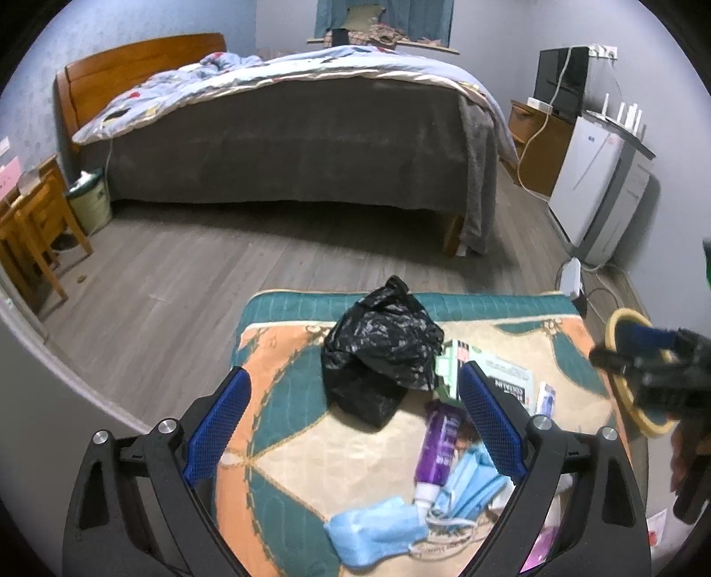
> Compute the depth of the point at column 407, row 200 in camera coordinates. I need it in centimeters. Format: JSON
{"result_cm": 70.1}
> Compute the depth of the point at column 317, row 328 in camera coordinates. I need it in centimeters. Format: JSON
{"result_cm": 31.8}
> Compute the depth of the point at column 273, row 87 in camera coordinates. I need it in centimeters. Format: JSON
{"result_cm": 57.4}
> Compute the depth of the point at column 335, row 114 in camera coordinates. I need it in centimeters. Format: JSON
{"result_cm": 59.6}
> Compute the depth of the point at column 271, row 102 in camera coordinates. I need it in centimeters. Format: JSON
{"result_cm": 60.1}
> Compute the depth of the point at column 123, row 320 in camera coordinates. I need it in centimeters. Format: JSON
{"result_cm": 57.1}
